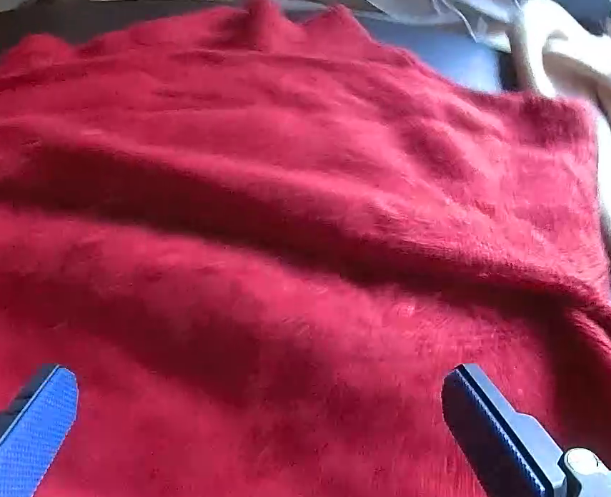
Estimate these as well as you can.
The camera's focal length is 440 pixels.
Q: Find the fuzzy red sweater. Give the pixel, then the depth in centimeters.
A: (231, 221), 17.6 cm
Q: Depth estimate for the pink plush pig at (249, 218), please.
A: Not in view
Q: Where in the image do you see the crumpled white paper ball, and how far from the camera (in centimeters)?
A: No crumpled white paper ball in this image
